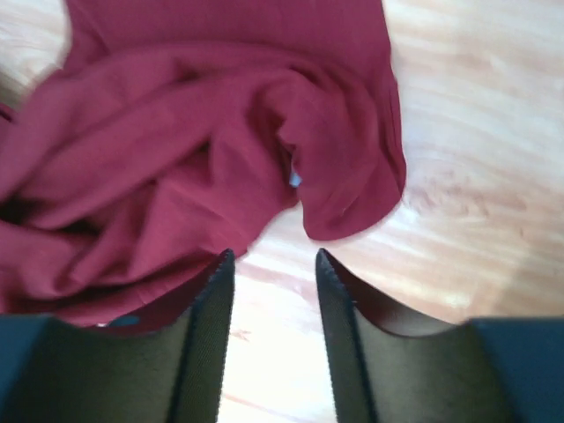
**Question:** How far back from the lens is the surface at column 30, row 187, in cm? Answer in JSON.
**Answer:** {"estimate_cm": 23.0}

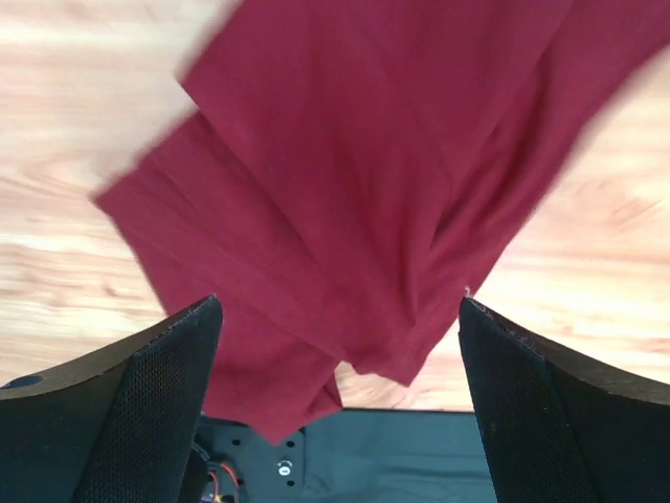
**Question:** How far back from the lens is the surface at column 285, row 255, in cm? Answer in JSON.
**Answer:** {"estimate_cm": 24.9}

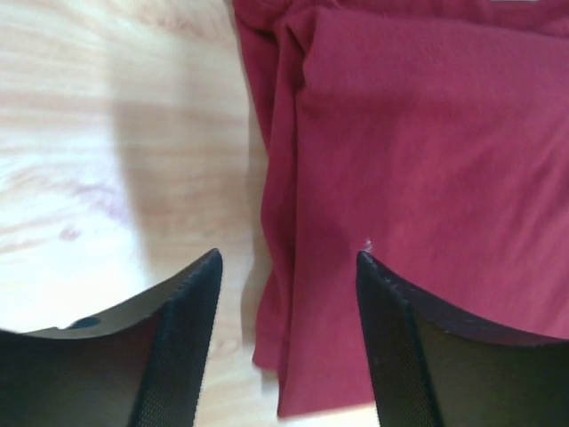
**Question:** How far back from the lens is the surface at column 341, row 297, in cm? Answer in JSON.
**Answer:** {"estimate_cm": 16.4}

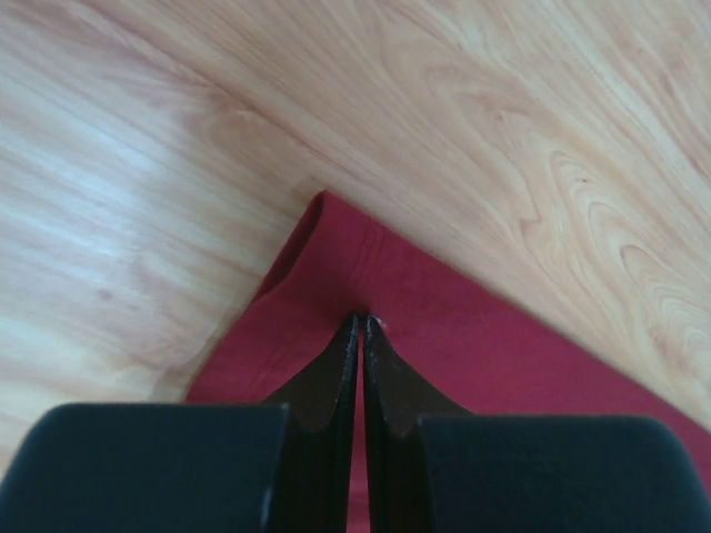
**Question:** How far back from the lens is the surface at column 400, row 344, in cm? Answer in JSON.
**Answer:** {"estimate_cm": 17.4}

